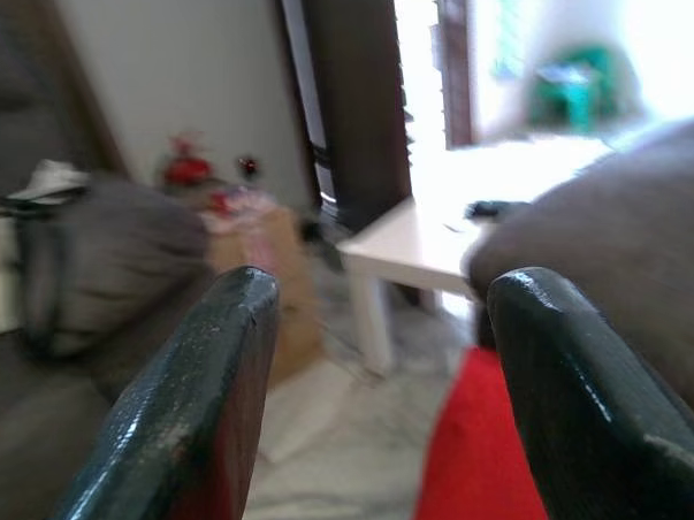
[request] Estimate the distance between the camera and the spot at pixel x=561, y=356. (in metres)
[reply] 0.070
[request] Which one is less deep in the scene, the spot at pixel x=521, y=331 or the spot at pixel x=286, y=234?
[reply] spot at pixel x=521, y=331
[request] What is the depth value of the spot at pixel x=272, y=242, in metres?
[reply] 1.002
